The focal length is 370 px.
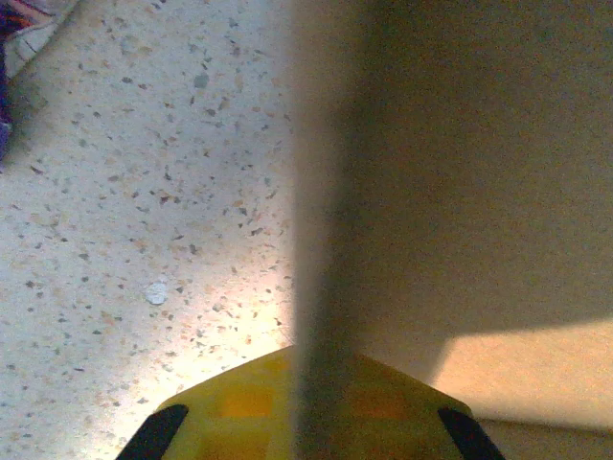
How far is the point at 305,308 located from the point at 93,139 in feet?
0.291

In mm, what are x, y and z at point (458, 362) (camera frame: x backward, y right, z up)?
(-142, 58, -51)

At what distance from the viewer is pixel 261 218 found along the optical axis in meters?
0.127

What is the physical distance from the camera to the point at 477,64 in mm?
124

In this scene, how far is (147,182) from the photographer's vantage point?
120mm

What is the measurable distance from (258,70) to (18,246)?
96 millimetres

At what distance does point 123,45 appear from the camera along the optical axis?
0.370 feet

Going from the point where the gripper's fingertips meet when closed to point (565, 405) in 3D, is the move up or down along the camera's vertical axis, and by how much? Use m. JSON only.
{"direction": "down", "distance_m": 0.038}

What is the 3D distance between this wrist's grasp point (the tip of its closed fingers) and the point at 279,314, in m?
0.042

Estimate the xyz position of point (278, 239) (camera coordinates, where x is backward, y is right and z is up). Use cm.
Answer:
(-12.9, -1.0, -0.3)

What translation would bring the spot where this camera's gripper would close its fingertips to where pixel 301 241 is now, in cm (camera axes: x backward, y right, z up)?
(-3.6, -0.3, 3.0)

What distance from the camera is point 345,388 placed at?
0.071 metres

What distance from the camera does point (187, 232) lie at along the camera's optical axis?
0.409ft

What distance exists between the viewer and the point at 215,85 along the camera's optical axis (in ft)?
0.386

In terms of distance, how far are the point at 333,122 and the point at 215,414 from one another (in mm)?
93

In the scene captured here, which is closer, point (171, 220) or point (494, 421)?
point (171, 220)

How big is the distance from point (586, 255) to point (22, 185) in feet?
0.655

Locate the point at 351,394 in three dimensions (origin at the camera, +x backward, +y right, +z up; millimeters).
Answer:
(-70, 9, -31)

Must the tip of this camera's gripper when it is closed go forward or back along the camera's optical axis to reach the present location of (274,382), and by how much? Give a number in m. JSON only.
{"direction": "back", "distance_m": 0.022}

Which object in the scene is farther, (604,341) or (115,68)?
(604,341)

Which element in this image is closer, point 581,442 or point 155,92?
point 155,92

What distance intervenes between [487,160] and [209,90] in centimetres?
9.7

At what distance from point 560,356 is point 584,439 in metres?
0.037

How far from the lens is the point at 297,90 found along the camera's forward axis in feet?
0.397

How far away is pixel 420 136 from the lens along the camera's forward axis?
4.97 inches
